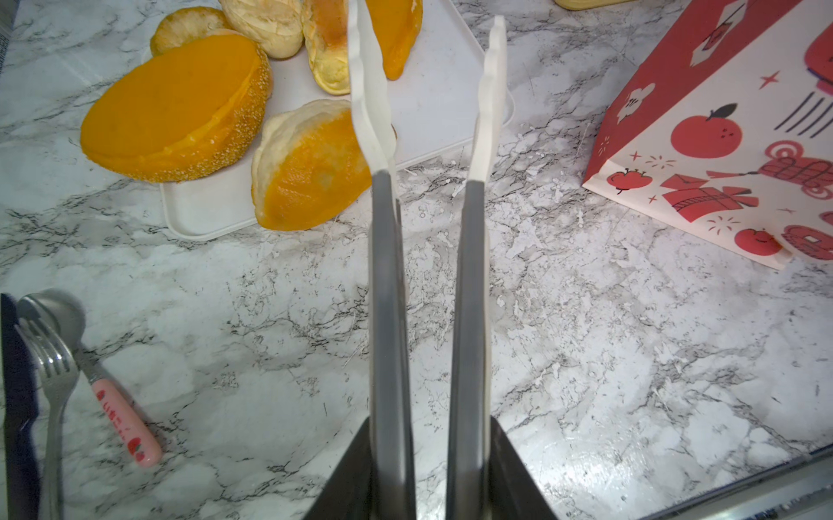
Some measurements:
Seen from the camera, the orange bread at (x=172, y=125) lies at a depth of 246 millimeters.
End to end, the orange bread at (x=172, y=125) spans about 168 millimeters.
